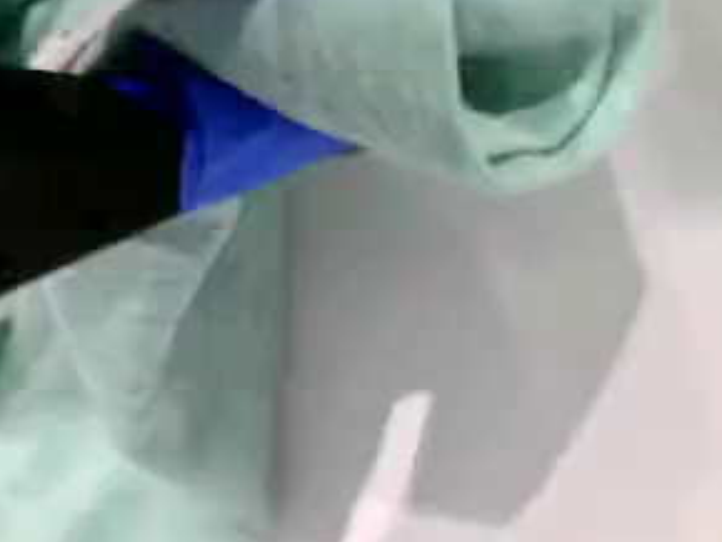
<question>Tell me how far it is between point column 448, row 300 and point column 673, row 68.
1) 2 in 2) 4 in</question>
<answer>1) 2 in</answer>
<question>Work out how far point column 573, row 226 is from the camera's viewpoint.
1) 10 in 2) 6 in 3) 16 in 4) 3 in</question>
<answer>2) 6 in</answer>
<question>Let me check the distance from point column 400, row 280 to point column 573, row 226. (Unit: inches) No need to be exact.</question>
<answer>1 in.</answer>
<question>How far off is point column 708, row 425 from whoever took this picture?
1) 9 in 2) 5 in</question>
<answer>2) 5 in</answer>
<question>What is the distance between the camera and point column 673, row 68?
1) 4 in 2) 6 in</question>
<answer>2) 6 in</answer>
